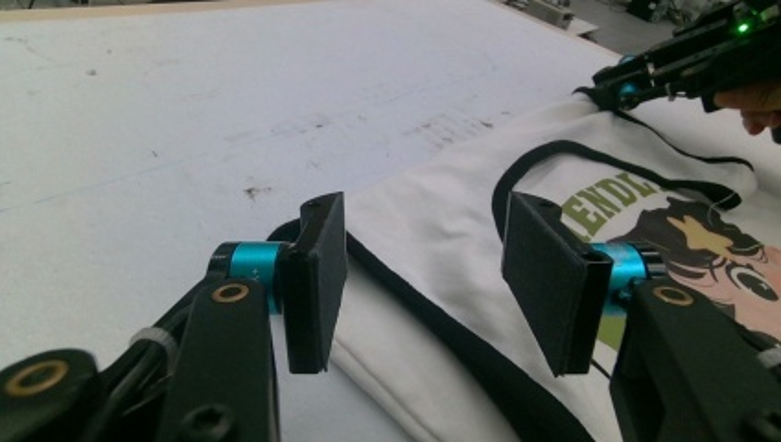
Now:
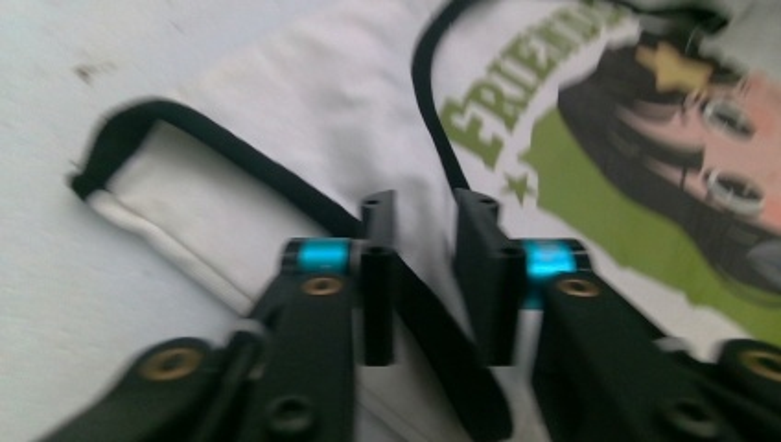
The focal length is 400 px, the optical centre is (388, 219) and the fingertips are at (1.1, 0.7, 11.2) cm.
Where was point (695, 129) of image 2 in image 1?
[724, 289]
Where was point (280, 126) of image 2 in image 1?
[394, 244]
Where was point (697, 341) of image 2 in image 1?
out of view
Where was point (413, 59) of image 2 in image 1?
[492, 202]
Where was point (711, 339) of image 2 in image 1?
out of view
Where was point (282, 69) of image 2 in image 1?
[396, 203]
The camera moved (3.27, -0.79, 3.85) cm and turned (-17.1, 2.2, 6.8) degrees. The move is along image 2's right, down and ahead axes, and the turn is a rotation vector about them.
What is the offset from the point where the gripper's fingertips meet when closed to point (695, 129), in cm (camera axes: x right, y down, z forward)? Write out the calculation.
Match in image 1: (724, 289)
Lens distortion: small
Corrected for the turn = (724, 289) rotated by (17.1, -2.2, -6.8) degrees = (700, 130)
Parallax in x = 700 − 695 = 5 px, too small to triangulate
Depth ≈ 17.5 cm
Right of the camera ≈ 13.6 cm
Down from the camera ≈ -4.0 cm
Offset = (right, down, depth) − fingertips = (13.6, -4.0, 17.5) − (1.1, 0.7, 11.2) = (12.5, -4.7, 6.3) cm
Between the fingers? no
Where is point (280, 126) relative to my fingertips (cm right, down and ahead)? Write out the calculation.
Match in image 1: (394, 244)
Lens distortion: small
Corrected for the turn = (394, 244) rotated by (17.1, -2.2, -6.8) degrees = (374, 123)
Parallax in x = 374 − 280 = 94 px
Pixels from centre = 374 − 388 = -14 px
Depth = (focal length × move right − pixels from centre × move ahead) / parallax = (400 × 3.27 − (-14) × 3.85) / 94 = (1308 − (-53.9)) / 94 = 1361.9 / 94 = 14.5 cm
Right of the camera = (x − centre x) × depth / focal length = (280 − 388) × 14.5 / 400 = -3.9 cm
Down from the camera = (y − centre y) × depth / focal length = (126 − 219) × 14.5 / 400 = -3.4 cm
Offset = (right, down, depth) − fingertips = (-3.9, -3.4, 14.5) − (1.1, 0.7, 11.2) = (-5.0, -4.1, 3.3) cm
Between the fingers? no
